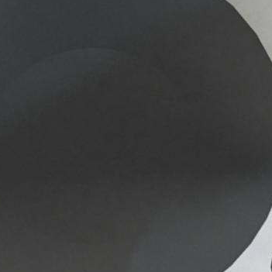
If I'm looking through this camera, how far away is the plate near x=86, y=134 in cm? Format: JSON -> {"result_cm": 18.6}
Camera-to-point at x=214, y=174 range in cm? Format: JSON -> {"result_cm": 19.6}
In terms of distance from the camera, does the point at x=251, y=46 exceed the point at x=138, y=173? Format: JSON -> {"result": false}
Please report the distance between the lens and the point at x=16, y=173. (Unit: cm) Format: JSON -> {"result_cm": 18.9}
